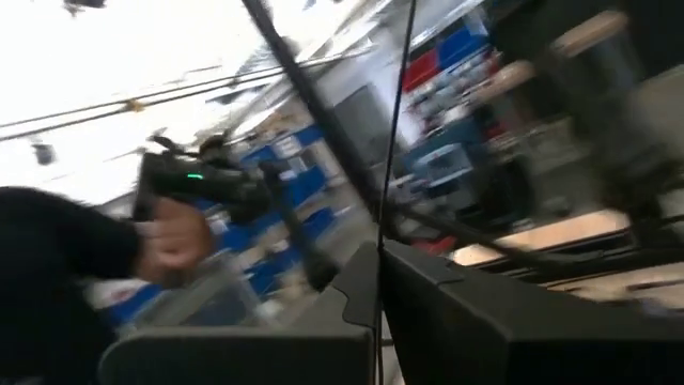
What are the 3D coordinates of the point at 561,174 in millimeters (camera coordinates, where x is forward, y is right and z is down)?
(2591, 1649, -151)

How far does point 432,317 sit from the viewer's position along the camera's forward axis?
63mm

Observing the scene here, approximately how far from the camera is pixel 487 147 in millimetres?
2392

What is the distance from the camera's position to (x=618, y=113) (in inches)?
17.07

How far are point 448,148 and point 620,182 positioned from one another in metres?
2.024

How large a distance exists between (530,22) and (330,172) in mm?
3891

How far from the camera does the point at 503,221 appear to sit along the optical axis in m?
2.469

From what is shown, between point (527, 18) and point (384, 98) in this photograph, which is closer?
point (527, 18)

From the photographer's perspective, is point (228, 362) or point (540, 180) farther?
point (540, 180)

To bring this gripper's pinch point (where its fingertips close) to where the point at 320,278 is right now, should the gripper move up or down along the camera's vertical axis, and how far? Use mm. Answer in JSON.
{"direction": "down", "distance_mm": 174}

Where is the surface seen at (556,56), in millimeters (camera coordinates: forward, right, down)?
(458, 285, -186)

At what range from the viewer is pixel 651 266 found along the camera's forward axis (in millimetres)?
450

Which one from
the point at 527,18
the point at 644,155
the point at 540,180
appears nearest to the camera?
the point at 644,155

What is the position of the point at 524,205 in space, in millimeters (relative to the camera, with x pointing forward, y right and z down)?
(2465, 1296, 79)

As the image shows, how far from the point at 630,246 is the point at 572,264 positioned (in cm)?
7.4

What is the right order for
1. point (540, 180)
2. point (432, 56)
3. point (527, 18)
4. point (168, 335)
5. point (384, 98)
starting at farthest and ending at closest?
point (384, 98)
point (432, 56)
point (540, 180)
point (527, 18)
point (168, 335)

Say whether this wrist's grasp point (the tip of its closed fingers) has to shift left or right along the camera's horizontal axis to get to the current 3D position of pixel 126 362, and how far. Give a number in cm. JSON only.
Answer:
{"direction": "left", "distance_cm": 3.3}

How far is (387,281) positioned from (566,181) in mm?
2857

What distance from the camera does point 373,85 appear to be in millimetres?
4856

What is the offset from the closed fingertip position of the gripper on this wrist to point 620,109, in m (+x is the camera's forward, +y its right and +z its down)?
(0.325, 0.342, -0.127)

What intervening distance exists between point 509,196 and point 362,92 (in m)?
2.972

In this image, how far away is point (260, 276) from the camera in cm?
359.5

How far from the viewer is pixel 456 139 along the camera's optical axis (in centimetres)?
237.5

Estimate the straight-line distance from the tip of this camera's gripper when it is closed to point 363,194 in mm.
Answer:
531

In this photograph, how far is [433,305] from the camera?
2.56 inches

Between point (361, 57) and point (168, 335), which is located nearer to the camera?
point (168, 335)
